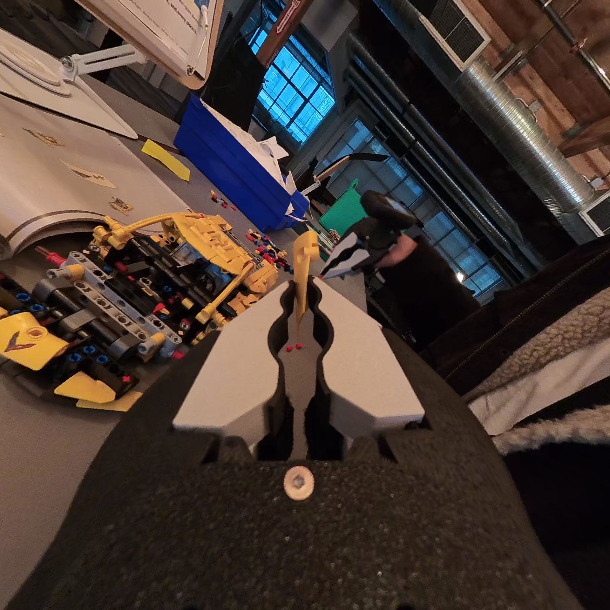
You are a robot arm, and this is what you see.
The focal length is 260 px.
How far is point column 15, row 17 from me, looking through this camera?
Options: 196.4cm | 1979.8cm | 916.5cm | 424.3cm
196.4cm
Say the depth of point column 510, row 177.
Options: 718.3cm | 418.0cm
418.0cm
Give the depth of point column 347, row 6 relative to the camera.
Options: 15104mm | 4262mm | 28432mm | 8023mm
4262mm
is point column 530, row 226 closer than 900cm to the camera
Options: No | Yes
Yes
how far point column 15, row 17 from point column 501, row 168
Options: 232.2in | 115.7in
232.2in
